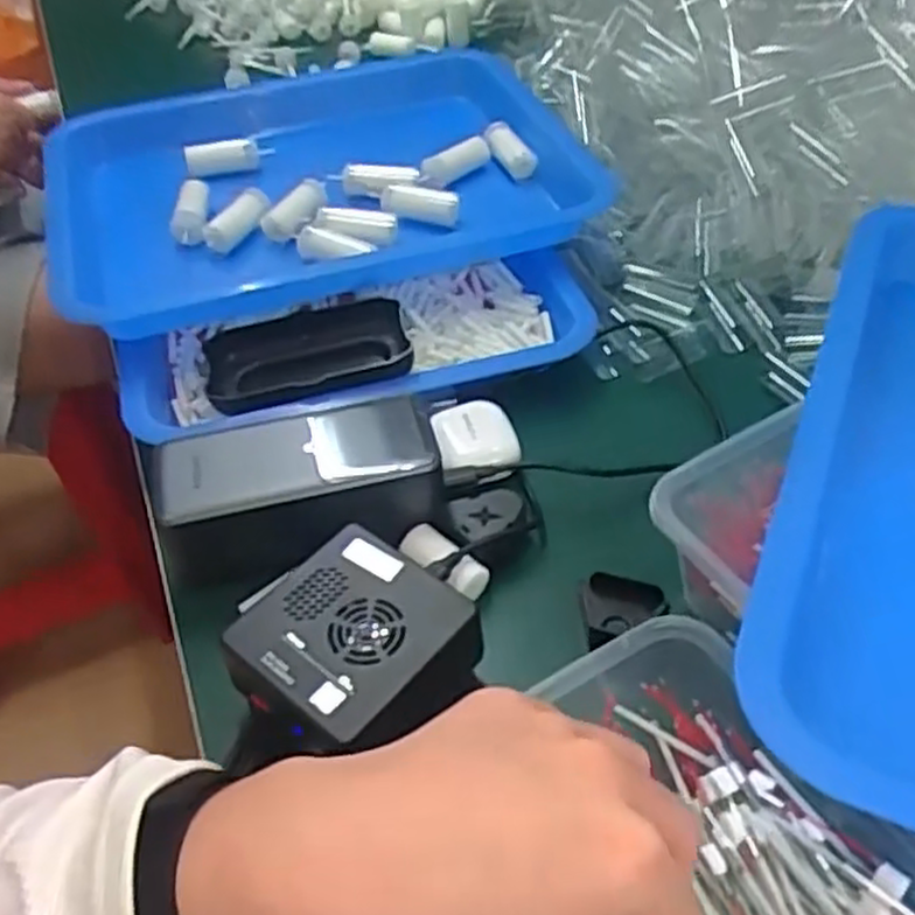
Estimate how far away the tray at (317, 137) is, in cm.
60.6
